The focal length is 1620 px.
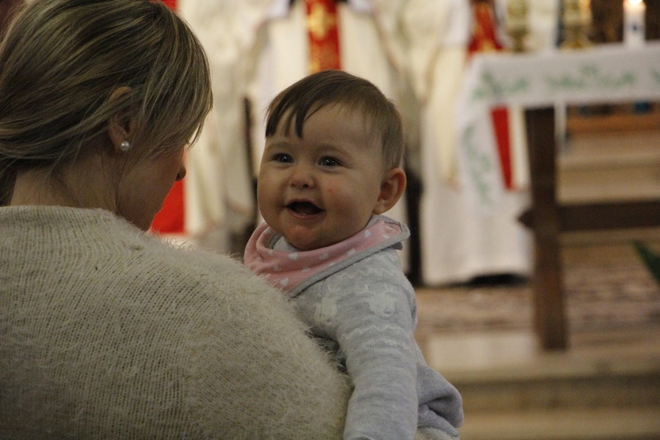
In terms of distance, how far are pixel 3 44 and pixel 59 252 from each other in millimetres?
271

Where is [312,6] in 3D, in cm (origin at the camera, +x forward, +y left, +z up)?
(1000, 11, 132)

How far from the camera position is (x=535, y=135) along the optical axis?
6.68 m

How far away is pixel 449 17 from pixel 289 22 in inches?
40.8

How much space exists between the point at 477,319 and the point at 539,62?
8.07 feet

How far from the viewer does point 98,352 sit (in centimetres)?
176

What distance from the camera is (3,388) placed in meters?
1.82

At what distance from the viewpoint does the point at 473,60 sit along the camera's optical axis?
264 inches

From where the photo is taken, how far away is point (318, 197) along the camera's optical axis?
2.28m

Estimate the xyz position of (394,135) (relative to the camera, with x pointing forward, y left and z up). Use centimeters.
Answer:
(241, -10, 13)

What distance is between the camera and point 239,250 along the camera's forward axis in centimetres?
1160

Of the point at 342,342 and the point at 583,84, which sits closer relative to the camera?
the point at 342,342

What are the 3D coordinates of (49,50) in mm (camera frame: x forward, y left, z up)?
(1850, 320, 193)

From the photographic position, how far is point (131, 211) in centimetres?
209

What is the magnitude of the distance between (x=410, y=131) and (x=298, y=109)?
28.4 feet

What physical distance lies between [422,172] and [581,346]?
3726 millimetres

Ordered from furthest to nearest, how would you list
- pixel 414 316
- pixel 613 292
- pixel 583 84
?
pixel 613 292 > pixel 583 84 > pixel 414 316

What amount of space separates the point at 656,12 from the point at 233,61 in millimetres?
2789

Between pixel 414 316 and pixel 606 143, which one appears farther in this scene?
pixel 606 143

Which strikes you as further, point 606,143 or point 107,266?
point 606,143

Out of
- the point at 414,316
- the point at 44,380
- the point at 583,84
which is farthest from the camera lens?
the point at 583,84

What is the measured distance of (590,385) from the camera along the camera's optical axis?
6622 mm

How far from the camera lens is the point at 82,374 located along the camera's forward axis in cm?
175
